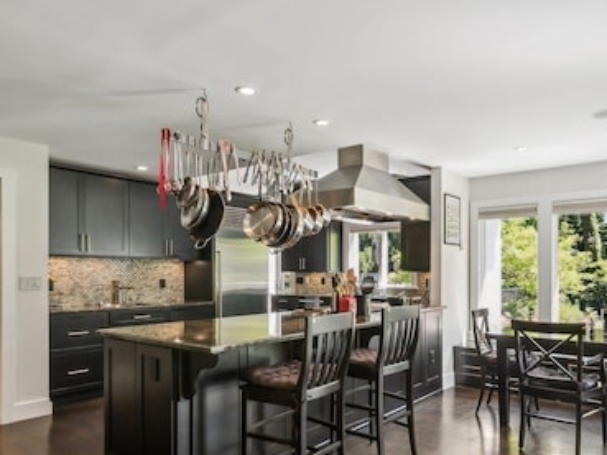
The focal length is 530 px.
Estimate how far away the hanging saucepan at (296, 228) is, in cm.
405.5
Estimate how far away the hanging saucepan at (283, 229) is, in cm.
402.7
